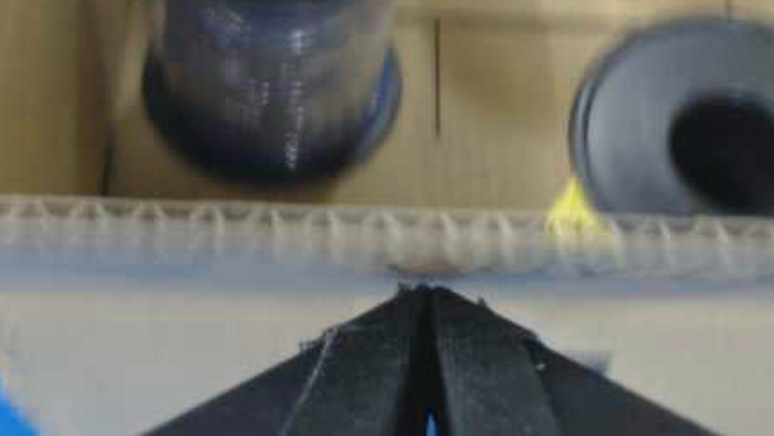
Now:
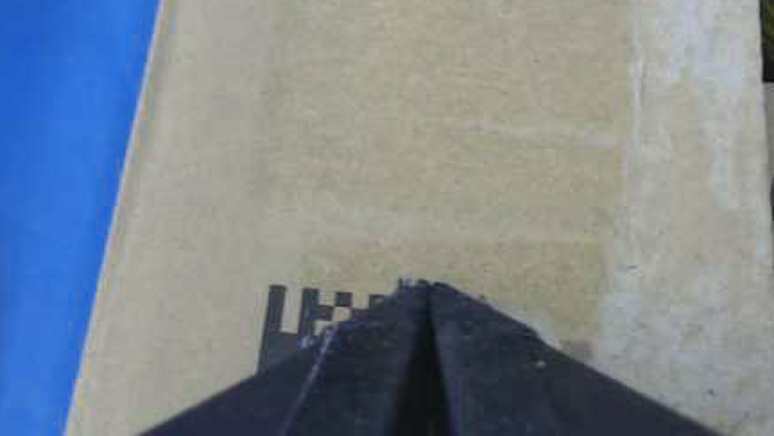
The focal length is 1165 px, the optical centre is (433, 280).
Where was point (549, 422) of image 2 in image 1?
on the gripper
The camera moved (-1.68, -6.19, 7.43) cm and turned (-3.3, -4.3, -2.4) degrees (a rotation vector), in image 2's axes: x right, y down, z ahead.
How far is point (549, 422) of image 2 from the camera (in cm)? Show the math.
In image 1: it moves with the camera, so can't triangulate
Estimated depth ~ 10.6 cm
